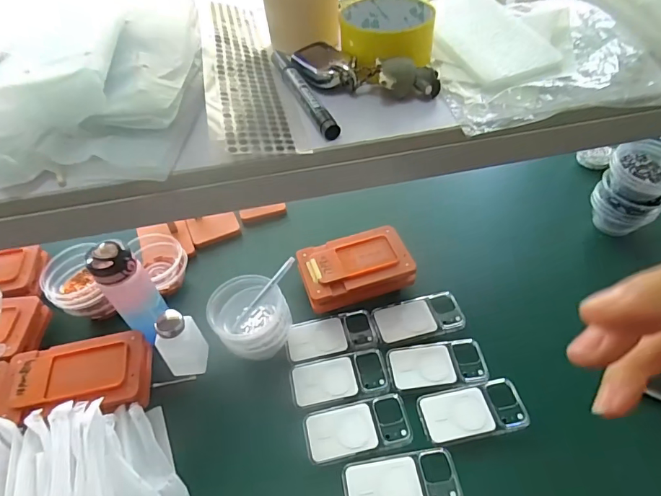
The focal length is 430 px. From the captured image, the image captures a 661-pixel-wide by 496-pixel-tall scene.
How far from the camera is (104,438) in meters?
0.578

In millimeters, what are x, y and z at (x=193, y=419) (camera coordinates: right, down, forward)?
(-214, 268, 677)

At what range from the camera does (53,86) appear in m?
0.305

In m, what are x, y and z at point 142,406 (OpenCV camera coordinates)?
(-0.280, 0.236, 0.646)

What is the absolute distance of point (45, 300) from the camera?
73.5 cm

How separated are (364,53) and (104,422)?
22.50 inches

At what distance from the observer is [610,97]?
1.120 feet

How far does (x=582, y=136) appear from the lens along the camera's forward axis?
1.396 ft

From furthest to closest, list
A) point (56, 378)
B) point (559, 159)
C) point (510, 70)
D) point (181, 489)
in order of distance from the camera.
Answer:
1. point (559, 159)
2. point (56, 378)
3. point (181, 489)
4. point (510, 70)

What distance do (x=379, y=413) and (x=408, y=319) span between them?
0.558 feet

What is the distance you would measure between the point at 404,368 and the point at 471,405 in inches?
4.40

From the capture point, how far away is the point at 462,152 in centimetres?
50.7

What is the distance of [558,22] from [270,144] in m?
0.288

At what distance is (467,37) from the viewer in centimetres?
40.0

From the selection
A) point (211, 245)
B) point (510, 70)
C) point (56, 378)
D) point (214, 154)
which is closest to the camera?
point (214, 154)

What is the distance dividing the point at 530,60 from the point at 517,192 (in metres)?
0.785

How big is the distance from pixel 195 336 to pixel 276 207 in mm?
355

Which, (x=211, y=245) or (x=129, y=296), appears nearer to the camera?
(x=129, y=296)

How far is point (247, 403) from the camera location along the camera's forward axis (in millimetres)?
704

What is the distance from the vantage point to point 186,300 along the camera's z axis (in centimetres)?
88.8

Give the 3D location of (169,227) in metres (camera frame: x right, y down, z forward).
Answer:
(-0.339, -0.043, 0.914)

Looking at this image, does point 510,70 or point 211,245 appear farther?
point 211,245

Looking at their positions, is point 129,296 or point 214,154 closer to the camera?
point 214,154
